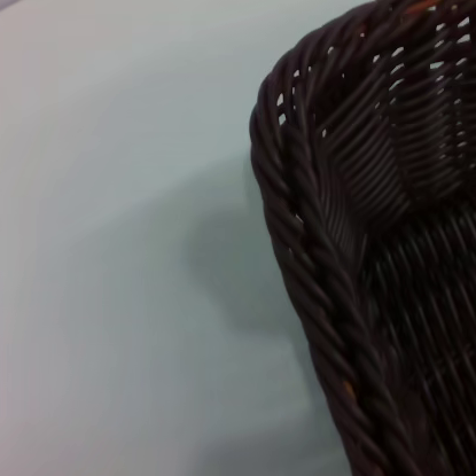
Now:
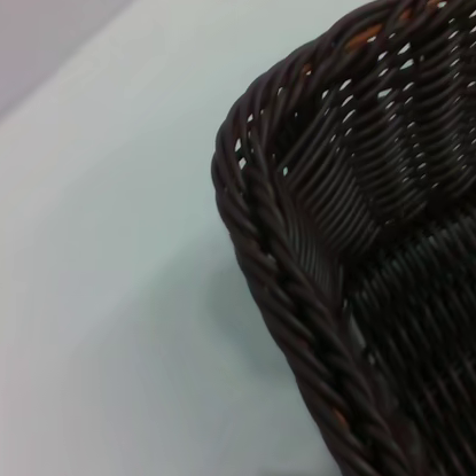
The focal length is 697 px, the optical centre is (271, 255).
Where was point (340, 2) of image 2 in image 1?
out of view
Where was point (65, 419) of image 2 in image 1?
[58, 303]
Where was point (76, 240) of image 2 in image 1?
[103, 130]
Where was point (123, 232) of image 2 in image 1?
[153, 132]
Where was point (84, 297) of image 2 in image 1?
[100, 188]
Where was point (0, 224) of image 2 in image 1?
[30, 97]
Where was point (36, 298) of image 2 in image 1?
[51, 179]
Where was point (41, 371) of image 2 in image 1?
[43, 251]
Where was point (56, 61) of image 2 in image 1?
out of view
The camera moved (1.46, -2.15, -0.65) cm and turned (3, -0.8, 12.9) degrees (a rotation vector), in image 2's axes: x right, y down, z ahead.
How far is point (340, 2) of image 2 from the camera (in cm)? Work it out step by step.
In image 1: out of view, so can't triangulate
Estimated depth ≈ 47.7 cm
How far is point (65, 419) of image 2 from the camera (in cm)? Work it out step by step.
In image 1: (58, 303)
Lens distortion: small
Without the rotation = (58, 303) rotated by (-3, 0.8, -12.9) degrees = (87, 385)
Disparity in y = 385 - 419 = -34 px
Pixels from centre = 385 - 255 = 130 px
Depth = (focal length · move down - pixels from centre · move ahead) / disparity = (697 · (-2.15) - 130 · (-0.65)) / (-34) = (-1498.55 - (-84.5)) / (-34) = -1414.05 / (-34) = 41.6 cm
